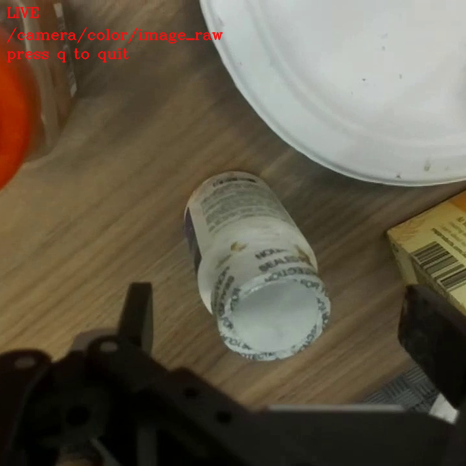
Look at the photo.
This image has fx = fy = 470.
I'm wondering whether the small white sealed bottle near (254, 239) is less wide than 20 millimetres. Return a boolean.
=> false
